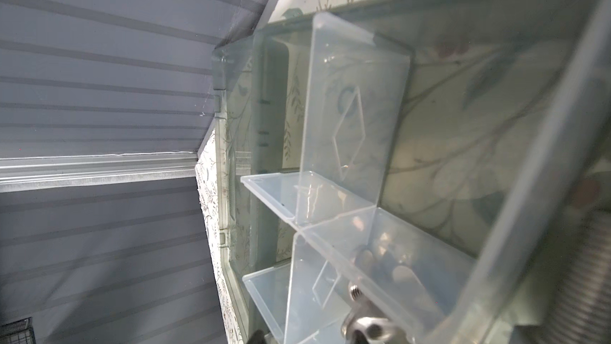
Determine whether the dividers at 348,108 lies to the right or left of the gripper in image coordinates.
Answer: Right
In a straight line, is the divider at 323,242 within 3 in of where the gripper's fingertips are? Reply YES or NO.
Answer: YES
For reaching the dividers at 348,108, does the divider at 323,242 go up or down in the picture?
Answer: Up
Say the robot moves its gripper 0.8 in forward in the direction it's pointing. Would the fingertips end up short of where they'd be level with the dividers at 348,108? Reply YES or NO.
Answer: YES
